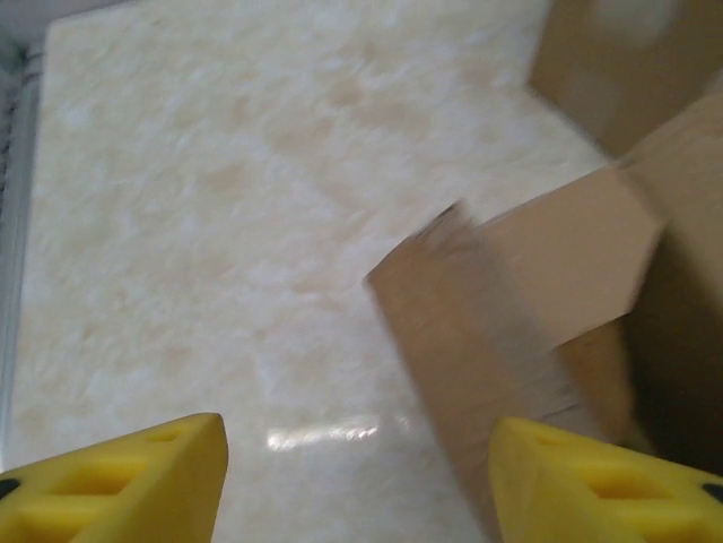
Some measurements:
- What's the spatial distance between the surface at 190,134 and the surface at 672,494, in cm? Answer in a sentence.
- It comes to 49.2 centimetres.
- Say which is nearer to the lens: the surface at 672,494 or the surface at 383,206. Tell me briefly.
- Closer: the surface at 672,494
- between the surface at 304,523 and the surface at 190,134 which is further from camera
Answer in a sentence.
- The surface at 190,134, it's more distant.
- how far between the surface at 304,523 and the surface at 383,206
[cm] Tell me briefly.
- Just about 27.1 centimetres.
